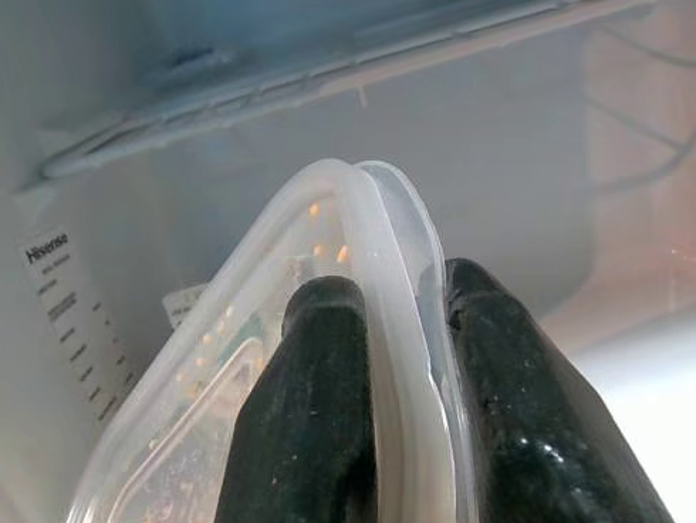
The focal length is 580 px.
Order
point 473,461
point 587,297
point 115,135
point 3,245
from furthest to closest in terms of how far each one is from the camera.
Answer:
1. point 587,297
2. point 115,135
3. point 3,245
4. point 473,461

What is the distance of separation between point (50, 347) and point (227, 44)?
326 mm

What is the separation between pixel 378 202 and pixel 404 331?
0.03 m

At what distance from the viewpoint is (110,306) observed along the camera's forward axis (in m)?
0.31

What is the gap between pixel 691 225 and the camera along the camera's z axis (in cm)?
34.8

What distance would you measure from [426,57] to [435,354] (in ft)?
0.69

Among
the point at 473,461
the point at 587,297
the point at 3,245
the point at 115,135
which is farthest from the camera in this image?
the point at 587,297

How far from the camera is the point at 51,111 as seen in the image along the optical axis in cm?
29.7

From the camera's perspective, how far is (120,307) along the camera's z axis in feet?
1.05

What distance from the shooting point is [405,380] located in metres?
0.08

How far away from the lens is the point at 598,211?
373 millimetres

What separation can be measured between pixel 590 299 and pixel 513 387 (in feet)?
1.17

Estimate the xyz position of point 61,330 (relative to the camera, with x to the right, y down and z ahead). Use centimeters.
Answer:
(-13.3, 3.2, 26.8)

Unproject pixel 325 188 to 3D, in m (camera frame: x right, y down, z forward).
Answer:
(-0.005, -0.017, 0.132)

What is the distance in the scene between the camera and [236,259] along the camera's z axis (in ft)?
0.50

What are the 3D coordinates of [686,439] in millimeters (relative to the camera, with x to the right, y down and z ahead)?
(159, 84, 269)

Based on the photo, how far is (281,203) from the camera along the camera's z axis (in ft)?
0.49

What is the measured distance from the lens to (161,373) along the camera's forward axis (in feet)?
0.63

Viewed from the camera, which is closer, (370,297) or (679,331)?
(370,297)

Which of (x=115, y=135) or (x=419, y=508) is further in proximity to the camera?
(x=115, y=135)

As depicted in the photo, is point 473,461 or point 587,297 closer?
point 473,461

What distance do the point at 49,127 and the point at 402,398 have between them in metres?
0.28

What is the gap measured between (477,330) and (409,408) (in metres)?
0.01
